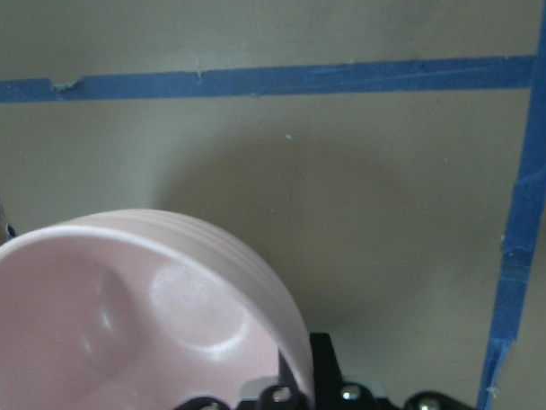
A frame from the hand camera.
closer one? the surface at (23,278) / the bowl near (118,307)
Depth-wise, of the surface at (23,278) and the bowl near (118,307), the nearer is the surface at (23,278).
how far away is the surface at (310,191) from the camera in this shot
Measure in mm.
Seen from the camera, the surface at (310,191) lies at a depth of 163 mm.
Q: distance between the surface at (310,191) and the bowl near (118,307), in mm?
Between the surface at (310,191) and the bowl near (118,307), the distance is 99 mm.
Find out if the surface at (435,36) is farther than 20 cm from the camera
no
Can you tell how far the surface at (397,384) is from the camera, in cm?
The distance between the lens and the surface at (397,384) is 18.4 cm.
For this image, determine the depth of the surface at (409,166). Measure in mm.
The surface at (409,166) appears at a camera distance of 149 mm.
